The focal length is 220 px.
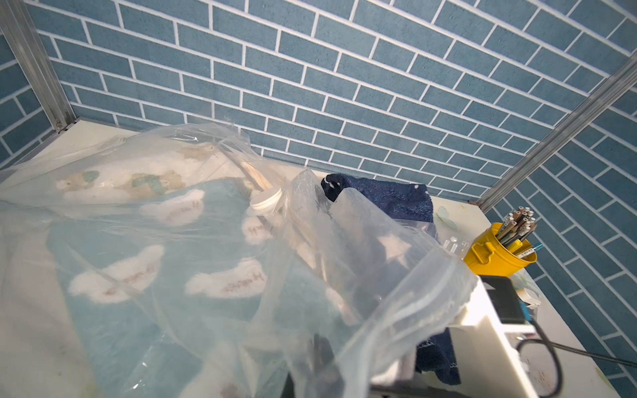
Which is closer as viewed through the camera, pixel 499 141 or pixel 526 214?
pixel 526 214

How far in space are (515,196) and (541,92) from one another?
0.950ft

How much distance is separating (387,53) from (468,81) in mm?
201

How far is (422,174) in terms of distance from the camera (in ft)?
2.196

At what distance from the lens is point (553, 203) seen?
604 mm

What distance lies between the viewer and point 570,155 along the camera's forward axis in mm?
577

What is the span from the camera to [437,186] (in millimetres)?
704

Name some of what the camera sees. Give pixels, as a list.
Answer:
- blanket [155,241]

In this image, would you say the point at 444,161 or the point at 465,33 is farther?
the point at 444,161

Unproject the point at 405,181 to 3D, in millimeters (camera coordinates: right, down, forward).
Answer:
(286, -90, 680)

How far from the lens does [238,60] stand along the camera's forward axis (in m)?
0.443

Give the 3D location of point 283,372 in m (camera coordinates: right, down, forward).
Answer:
(-0.029, 0.153, 0.229)

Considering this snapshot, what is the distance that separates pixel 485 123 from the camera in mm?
567

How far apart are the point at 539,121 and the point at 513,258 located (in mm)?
398

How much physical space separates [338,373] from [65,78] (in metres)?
0.684

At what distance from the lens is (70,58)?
0.423 metres

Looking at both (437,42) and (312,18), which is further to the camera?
(437,42)

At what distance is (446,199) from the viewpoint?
0.696 m
